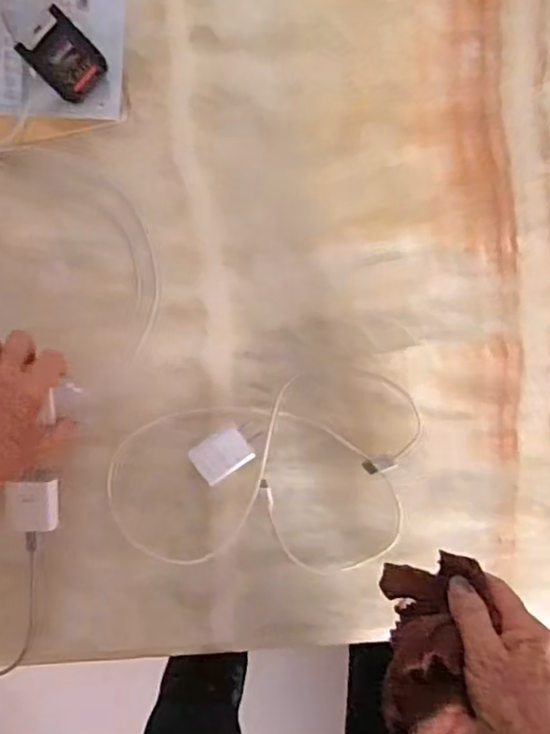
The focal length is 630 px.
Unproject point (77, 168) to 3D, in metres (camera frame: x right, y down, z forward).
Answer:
(-0.166, -0.166, 0.506)

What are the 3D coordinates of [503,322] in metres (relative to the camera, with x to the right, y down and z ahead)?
(0.185, -0.037, 0.546)

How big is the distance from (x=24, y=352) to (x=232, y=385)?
171mm

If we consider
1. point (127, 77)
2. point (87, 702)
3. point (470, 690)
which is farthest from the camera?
point (87, 702)

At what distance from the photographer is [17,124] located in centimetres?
49.3

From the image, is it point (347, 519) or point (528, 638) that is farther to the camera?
point (347, 519)

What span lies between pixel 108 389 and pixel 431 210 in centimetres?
30.7

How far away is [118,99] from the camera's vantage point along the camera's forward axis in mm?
497

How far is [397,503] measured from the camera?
1.825 ft

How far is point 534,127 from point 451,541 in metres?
0.347

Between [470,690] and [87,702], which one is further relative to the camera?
[87,702]

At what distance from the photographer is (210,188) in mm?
515

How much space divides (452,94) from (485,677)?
426mm

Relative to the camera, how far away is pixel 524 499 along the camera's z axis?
56.7 cm

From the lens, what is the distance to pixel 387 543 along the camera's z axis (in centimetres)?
56.0

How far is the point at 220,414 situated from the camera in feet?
1.746

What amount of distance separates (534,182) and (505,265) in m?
0.069

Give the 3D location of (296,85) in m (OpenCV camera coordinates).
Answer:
(0.015, -0.229, 0.513)

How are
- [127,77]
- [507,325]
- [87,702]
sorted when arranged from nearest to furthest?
[127,77], [507,325], [87,702]

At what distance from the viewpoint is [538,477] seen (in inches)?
22.22

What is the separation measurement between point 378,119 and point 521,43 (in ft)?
0.406

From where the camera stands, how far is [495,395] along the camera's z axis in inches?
21.80
